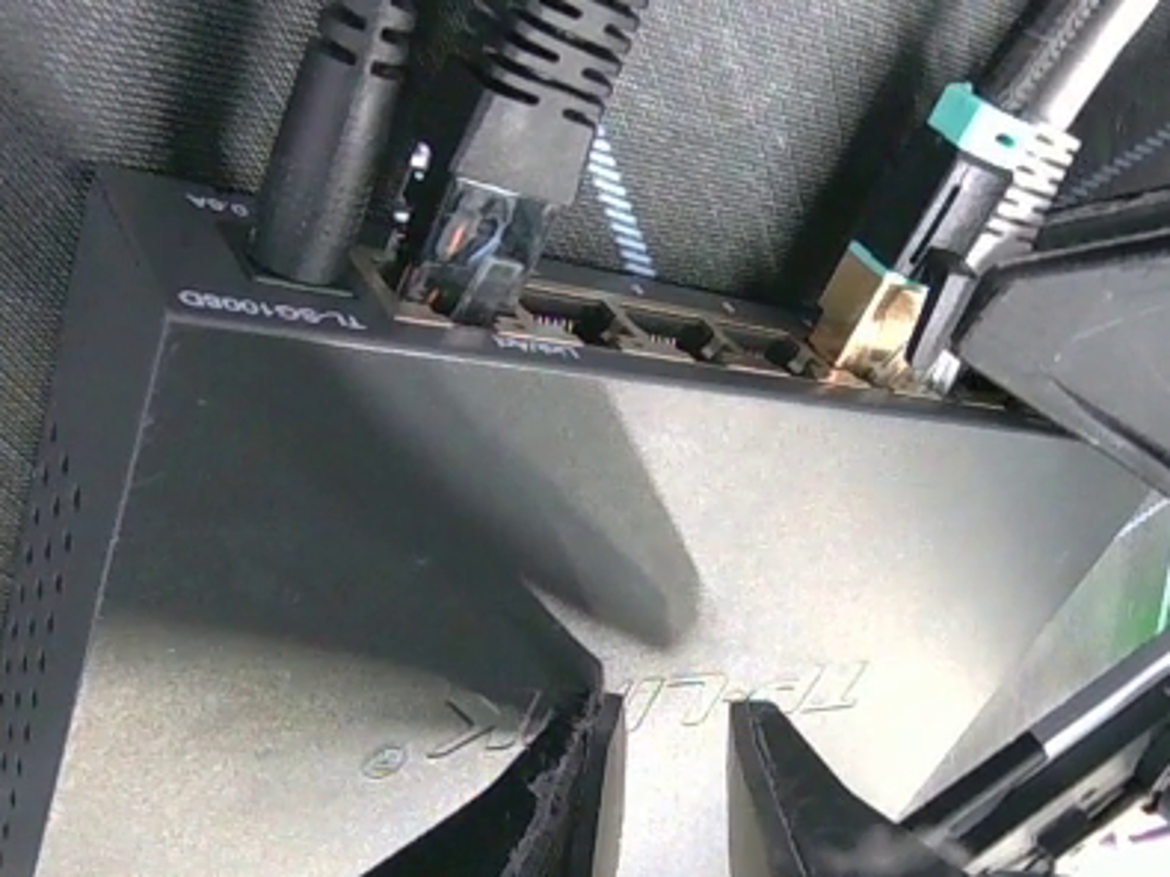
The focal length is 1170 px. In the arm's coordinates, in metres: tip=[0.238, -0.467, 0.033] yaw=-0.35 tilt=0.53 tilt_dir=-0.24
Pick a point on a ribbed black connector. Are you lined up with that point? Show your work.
Ribbed black connector: at (522, 149)
Spot straight below the gripper: (658, 708)
Gap right in the picture ≈ -0.010 m
Gap up in the picture ≈ 0.076 m
Picture right, in the arm's axes = (cos(yaw), sin(yaw)) = (cos(-0.35), sin(-0.35)) = (0.939, -0.343)
Picture up, in the arm's axes = (-sin(yaw), cos(yaw)) = (0.343, 0.939)
Move = gap right × picture right + gap up × picture up = -0.010 × (0.939, -0.343) + 0.076 × (0.343, 0.939) = (0.017, 0.075) m
Goal = tip + move = (0.238, -0.467) + (0.017, 0.075) = (0.255, -0.392) m
Distance to move = √(0.017² + 0.075²) = 0.077 m
Lined up (within 0.02 m)? 0.077 ≥ 0.02, so no
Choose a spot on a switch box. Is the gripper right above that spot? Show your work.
Switch box: at (389, 564)
Spot straight below the gripper: (658, 708)
Gap right in the picture ≈ -0.029 m
Gap up in the picture ≈ 0.044 m
Picture right, in the arm's axes = (cos(yaw), sin(yaw)) = (cos(-0.35), sin(-0.35)) = (0.939, -0.343)
Picture up, in the arm's axes = (-sin(yaw), cos(yaw)) = (0.343, 0.939)
Move = gap right × picture right + gap up × picture up = -0.029 × (0.939, -0.343) + 0.044 × (0.343, 0.939) = (-0.012, 0.051) m
Goal = tip + move = (0.238, -0.467) + (-0.012, 0.051) = (0.226, -0.416) m
Distance to move = √((-0.012)² + 0.051²) = 0.052 m
Lined up (within 0.02 m)? 0.052 ≥ 0.02, so no
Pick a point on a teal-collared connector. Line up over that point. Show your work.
Teal-collared connector: at (893, 291)
Spot straight below the gripper: (658, 708)
Gap right in the picture ≈ 0.035 m
Gap up in the picture ≈ 0.047 m
Picture right, in the arm's axes = (cos(yaw), sin(yaw)) = (cos(-0.35), sin(-0.35)) = (0.939, -0.343)
Picture up, in the arm's axes = (-sin(yaw), cos(yaw)) = (0.343, 0.939)
Move = gap right × picture right + gap up × picture up = 0.035 × (0.939, -0.343) + 0.047 × (0.343, 0.939) = (0.049, 0.032) m
Goal = tip + move = (0.238, -0.467) + (0.049, 0.032) = (0.287, -0.435) m
Distance to move = √(0.049² + 0.032²) = 0.059 m
Already lined up (within 0.02 m)? 0.059 ≥ 0.02, so no
